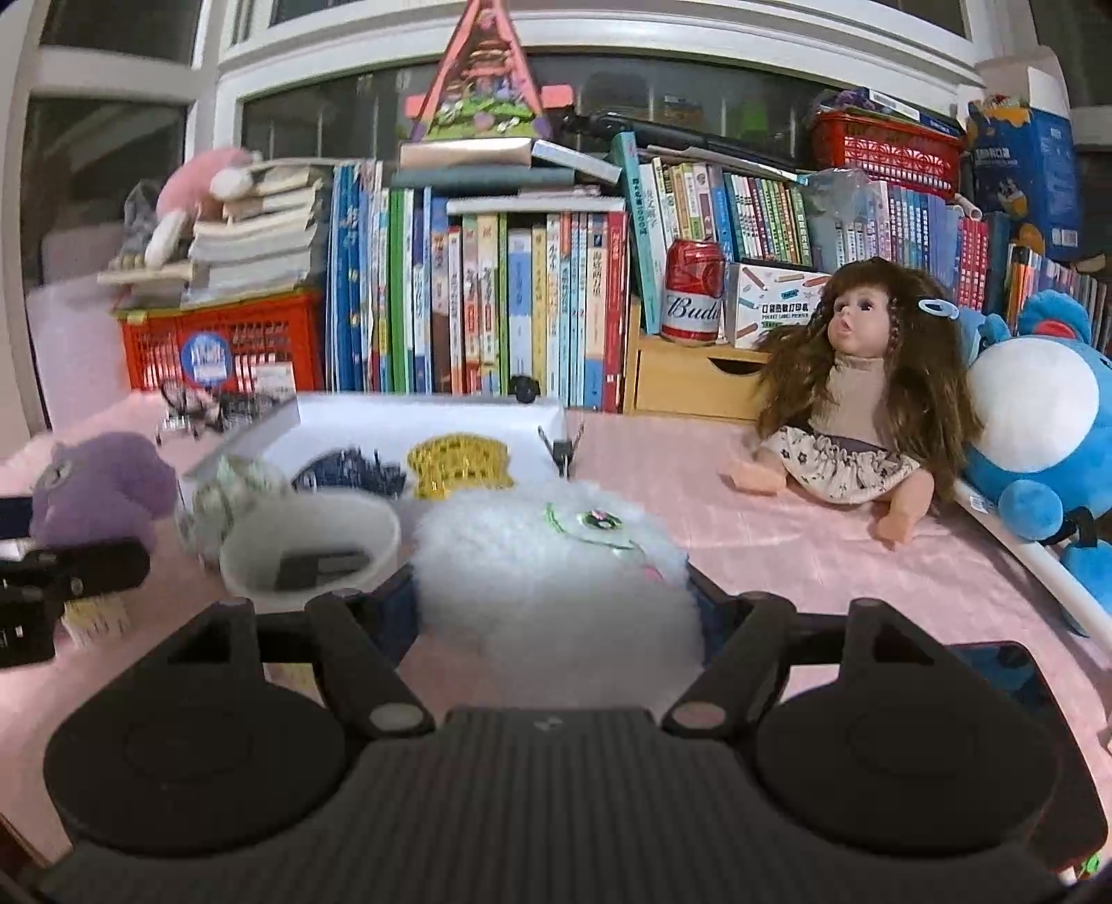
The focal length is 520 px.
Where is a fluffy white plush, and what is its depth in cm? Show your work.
Position in the image: (557, 578)
Edges: (417, 588), (695, 596)
Size in pixels = sqrt((695 - 417)**2 + (596 - 588)**2) = 278 px
True size ~ 6.4 cm
Distance from the camera = focal length * true size / size in pixels = 520 * 6.4 / 278 = 12.0 cm
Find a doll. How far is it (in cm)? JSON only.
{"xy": [854, 390], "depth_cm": 39.9}
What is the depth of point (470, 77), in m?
0.551
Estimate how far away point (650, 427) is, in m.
0.555
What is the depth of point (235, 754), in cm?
4.3
